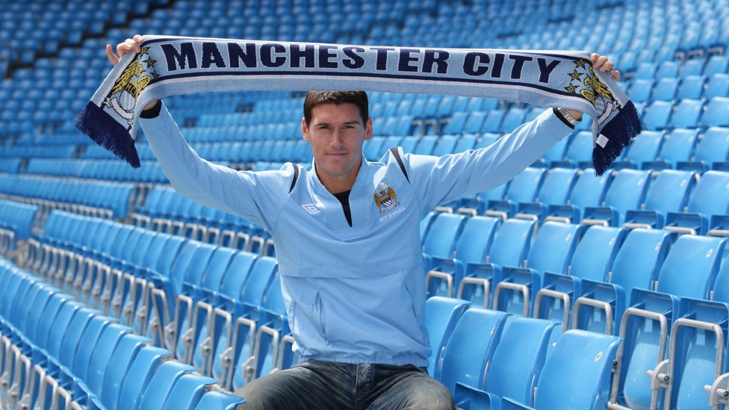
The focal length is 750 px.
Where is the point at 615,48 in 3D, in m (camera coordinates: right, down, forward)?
(3.43, -2.14, 10.26)

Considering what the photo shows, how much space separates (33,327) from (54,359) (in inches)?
24.8

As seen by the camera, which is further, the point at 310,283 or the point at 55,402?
the point at 55,402

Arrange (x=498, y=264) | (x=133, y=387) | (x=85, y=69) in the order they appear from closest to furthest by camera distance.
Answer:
(x=133, y=387) → (x=498, y=264) → (x=85, y=69)

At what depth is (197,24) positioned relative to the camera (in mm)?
17203

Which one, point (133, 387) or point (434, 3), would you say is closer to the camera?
point (133, 387)

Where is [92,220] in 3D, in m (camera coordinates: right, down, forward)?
(-2.34, 0.14, 6.49)

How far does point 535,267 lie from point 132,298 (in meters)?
2.61

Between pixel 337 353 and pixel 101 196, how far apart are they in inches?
279

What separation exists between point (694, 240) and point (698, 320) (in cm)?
49

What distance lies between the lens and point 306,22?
55.5 feet

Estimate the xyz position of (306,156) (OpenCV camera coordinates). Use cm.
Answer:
(-64, -54, 830)

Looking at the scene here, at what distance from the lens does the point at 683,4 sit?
11383 millimetres

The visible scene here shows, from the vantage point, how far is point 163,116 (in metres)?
2.04

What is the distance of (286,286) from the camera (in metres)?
2.28

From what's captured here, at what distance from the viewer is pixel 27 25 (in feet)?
56.0

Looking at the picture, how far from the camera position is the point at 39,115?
15055 mm

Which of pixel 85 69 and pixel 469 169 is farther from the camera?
pixel 85 69

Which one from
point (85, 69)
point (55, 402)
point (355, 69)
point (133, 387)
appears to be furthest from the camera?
point (85, 69)

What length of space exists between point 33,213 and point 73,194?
1.63 meters

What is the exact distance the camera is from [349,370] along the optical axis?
6.94ft

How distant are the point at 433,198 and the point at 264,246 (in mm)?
3137

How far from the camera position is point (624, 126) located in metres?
2.18
